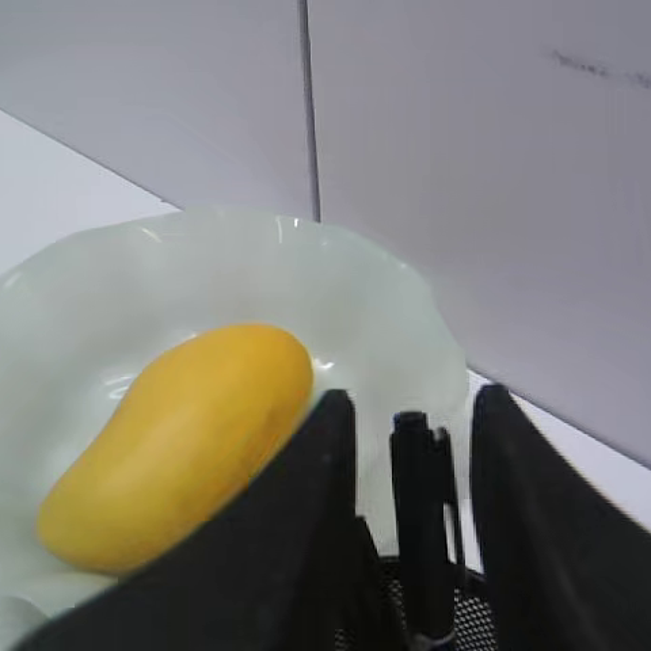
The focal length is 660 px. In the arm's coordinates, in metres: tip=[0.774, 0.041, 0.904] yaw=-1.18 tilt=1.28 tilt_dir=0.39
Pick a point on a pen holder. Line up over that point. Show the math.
Pen holder: at (471, 617)
Going straight down, the gripper lands at: (418, 439)
Gap right in the image: about 0.021 m
Gap up in the image: about 0.020 m (measured parallel to the ground, though from here the point appears below the landing spot)
Image right, in the arm's axes = (cos(yaw), sin(yaw)) = (cos(-1.18), sin(-1.18)) = (0.381, -0.925)
Image up, in the arm's axes = (-sin(yaw), cos(yaw)) = (0.925, 0.381)
Move = gap right * image right + gap up * image up = 0.021 * (0.381, -0.925) + 0.020 * (0.925, 0.381) = (0.027, -0.012) m
Target = tip + move = (0.774, 0.041) + (0.027, -0.012) = (0.801, 0.029) m
Length of the move = sqrt(0.027^2 + (-0.012)^2) = 0.030 m
Lined up before moving (within 0.02 m)? 0.030 >= 0.02, so no
